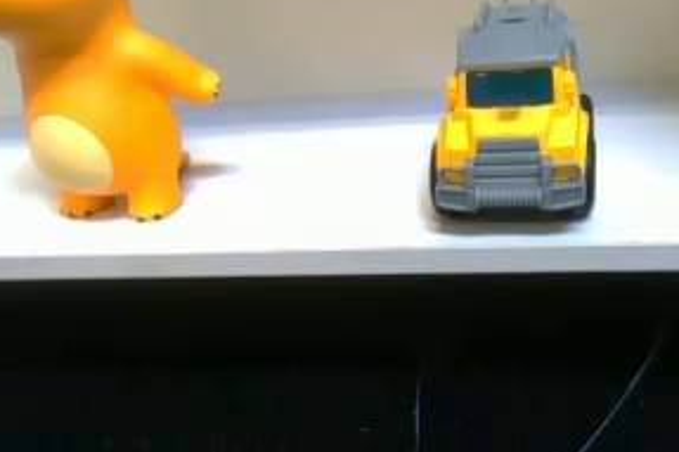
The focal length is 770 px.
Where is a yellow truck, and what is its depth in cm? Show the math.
Pixel: (514, 114)
Edges: (511, 3), (511, 214)
Apparent span = 214 - 3 = 211 px
Actual span: about 8.1 cm
Distance from the camera = focal length * actual span / apparent span = 770 * 8.1 / 211 = 29.6 cm
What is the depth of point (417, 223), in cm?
32.1
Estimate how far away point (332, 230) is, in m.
0.32
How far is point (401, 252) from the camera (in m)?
0.31
